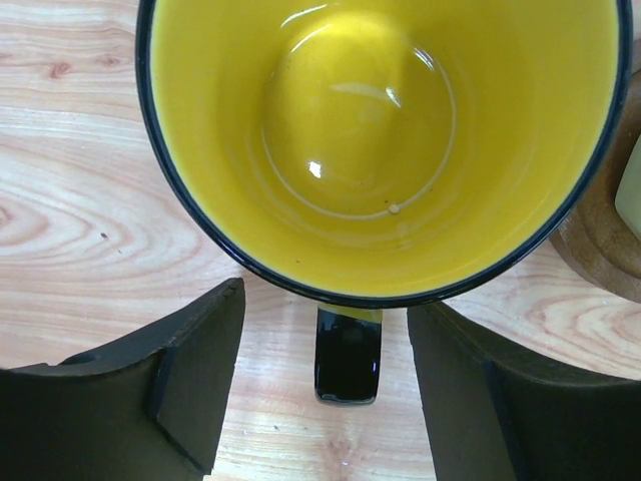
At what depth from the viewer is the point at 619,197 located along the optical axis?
148mm

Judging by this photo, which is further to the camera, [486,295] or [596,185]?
[486,295]

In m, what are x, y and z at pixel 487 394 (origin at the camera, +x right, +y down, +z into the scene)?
(0.031, 0.029, 0.075)

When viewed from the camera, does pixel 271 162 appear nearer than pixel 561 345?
Yes

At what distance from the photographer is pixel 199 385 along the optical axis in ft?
0.33

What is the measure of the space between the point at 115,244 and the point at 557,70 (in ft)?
0.56

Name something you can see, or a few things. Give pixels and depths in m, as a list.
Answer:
- round brown wood-grained coaster (601, 241): 0.155 m

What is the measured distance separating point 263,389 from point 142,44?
0.499 feet

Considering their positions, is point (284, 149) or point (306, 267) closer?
point (306, 267)

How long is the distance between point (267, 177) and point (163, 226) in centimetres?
5.8

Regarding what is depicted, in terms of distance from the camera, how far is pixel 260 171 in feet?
0.45

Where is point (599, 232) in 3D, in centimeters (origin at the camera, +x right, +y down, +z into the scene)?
(10.9, -0.4, 15.4)

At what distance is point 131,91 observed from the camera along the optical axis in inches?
6.24

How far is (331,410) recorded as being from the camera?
18.3 cm

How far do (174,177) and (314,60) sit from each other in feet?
0.31

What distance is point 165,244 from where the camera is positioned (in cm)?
17.0

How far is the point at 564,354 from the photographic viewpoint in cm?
17.6

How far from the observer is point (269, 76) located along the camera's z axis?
0.471 ft
